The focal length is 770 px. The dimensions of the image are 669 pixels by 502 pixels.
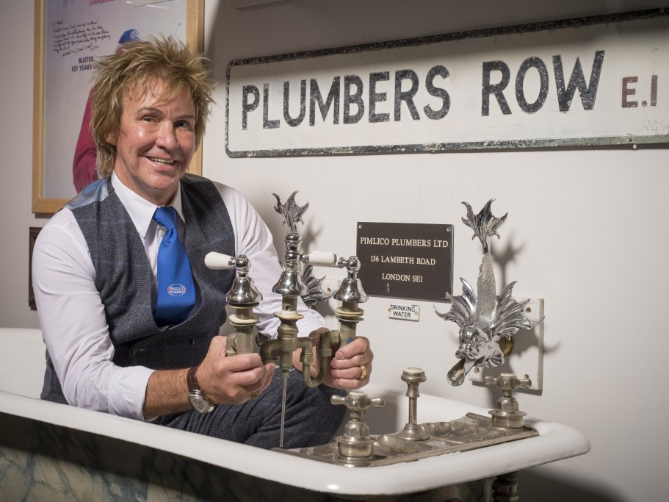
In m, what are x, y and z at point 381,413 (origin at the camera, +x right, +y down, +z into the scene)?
(0.09, 0.31, 1.49)

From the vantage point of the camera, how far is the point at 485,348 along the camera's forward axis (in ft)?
4.64

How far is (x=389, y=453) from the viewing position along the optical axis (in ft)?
3.49

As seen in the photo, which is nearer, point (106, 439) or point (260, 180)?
point (106, 439)

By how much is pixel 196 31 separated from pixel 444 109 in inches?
30.0

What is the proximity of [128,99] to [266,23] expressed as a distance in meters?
0.47

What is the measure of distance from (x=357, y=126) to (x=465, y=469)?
0.88m

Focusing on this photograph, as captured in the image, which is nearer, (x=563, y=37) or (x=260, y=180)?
(x=563, y=37)

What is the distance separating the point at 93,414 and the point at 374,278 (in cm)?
68

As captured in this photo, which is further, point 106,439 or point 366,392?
point 366,392

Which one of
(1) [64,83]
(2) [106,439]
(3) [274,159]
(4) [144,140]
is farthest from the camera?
(1) [64,83]

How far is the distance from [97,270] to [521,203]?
800 mm

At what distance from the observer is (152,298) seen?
4.92 feet

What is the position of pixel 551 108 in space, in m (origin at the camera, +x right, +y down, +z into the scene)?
(0.40, -0.26, 1.41)

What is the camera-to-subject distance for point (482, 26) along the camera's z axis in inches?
59.2

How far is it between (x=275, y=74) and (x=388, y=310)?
0.62 m

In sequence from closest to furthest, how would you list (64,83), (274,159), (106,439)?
(106,439) < (274,159) < (64,83)

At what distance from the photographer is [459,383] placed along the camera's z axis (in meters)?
1.41

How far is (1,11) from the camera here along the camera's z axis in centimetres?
247

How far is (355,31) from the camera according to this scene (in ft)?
5.53

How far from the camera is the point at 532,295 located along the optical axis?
145 centimetres

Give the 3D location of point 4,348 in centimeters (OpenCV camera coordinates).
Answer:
(-85, 25, 199)

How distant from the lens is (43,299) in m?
1.39
